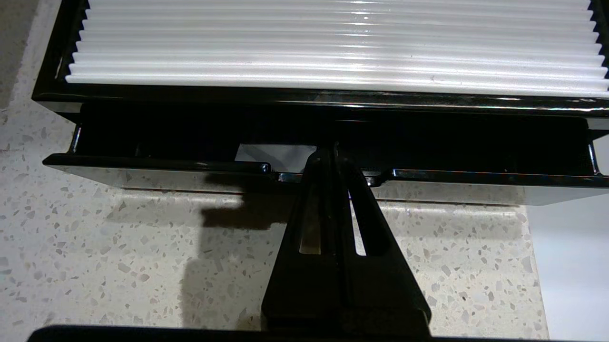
**Question:** Depth check: is the point at x=4, y=120 in front of the point at x=471, y=316 from the camera's point of view? Reply YES or NO.
**Answer:** NO

**Question:** Compute the norm of the vector from the point at x=481, y=242 to the point at x=42, y=75.
**Answer:** approximately 20.6cm

**Question:** how far away is the point at x=523, y=324 from the camera in this shot
**Answer:** approximately 14.6cm

**Question:** What's the spatial distance between the point at x=471, y=316 and the point at x=176, y=314?
**Answer:** approximately 14.5cm

**Question:** Which one is more distant from the lens: the point at x=176, y=314 or the point at x=42, y=75?
**Answer:** the point at x=176, y=314

**Question:** So is the point at x=523, y=236 further from the camera than 20cm, would you say? Reply YES or NO.
**Answer:** NO

**Question:** The point at x=4, y=120 to the point at x=523, y=324, how far?
**Answer:** approximately 30.3cm

